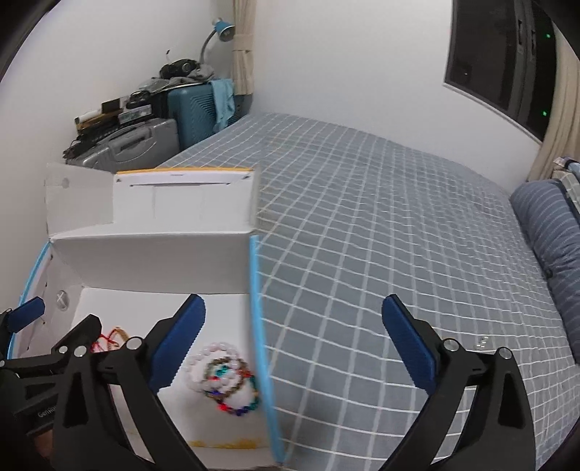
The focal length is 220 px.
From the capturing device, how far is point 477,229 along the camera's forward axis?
0.57 meters

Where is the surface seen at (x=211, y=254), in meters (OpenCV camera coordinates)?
(-0.100, 0.022, 0.253)

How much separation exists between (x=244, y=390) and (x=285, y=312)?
0.408ft

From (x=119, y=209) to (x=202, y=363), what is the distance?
0.39m

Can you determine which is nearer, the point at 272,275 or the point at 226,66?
the point at 272,275

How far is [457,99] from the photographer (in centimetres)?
69.9

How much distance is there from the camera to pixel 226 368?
0.741 ft

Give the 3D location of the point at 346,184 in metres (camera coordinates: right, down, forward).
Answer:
(0.153, -0.154, 0.651)

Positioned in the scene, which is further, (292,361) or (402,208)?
(402,208)

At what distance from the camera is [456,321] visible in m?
0.30

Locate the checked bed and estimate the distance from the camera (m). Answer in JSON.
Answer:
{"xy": [381, 217], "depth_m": 0.537}

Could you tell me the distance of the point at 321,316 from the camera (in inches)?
11.84

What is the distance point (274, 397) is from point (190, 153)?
0.80m

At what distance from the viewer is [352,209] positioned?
548mm

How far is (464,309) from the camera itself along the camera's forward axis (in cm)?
32.6

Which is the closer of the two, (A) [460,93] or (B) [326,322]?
(B) [326,322]

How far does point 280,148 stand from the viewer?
32.17 inches

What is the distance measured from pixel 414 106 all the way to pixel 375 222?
74.8 cm
